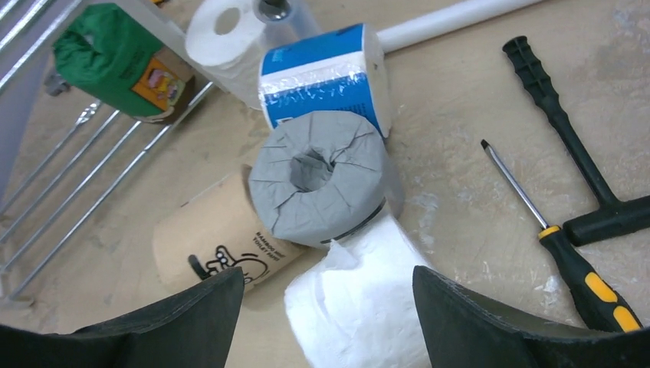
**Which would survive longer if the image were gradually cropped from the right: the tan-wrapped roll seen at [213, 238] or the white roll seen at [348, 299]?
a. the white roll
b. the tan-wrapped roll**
b

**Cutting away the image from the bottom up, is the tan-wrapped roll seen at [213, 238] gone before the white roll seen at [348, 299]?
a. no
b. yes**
a

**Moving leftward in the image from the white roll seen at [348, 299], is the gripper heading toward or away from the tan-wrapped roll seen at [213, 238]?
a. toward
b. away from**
a

